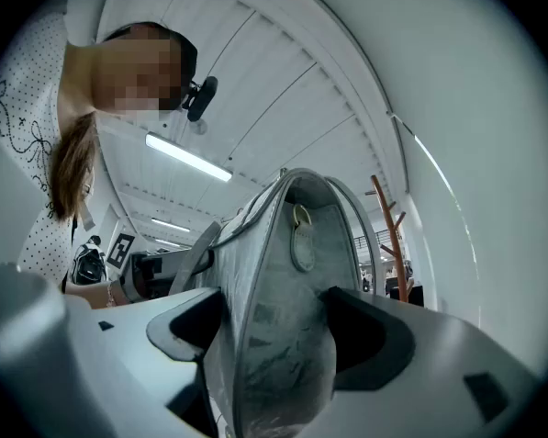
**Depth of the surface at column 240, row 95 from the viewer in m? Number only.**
1.17

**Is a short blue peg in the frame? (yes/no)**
no

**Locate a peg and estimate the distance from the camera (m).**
column 372, row 193, 0.66 m

